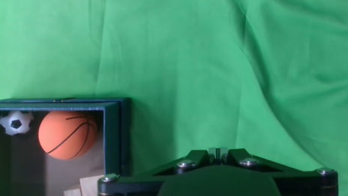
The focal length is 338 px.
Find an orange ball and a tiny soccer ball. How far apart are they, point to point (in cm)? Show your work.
Orange ball: at (67, 134), depth ≈ 35.4 cm
Tiny soccer ball: at (15, 123), depth ≈ 37.8 cm
Gap across the image ≈ 7.0 cm
Depth gap = 37.8 - 35.4 = 2.4 cm
Total distance = √(gap across the image² + depth gap²) = √(7.0² + 2.4²) = 7.4 cm
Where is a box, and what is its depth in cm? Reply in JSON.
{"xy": [112, 146], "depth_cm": 35.5}
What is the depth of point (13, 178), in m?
0.42
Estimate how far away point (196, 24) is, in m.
0.43
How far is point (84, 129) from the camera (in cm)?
36.9
